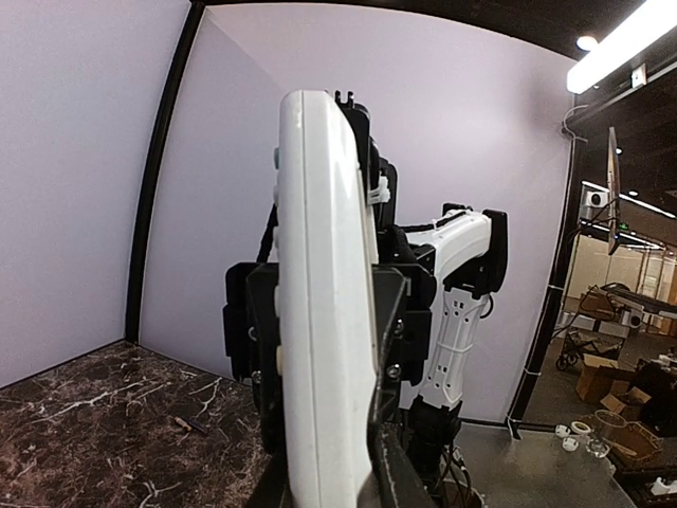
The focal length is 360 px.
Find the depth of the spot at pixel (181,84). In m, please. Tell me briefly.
Approximately 0.84 meters.

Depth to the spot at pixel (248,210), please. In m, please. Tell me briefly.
Maybe 0.83 meters.

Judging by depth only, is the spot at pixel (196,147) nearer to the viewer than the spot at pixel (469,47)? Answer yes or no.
no

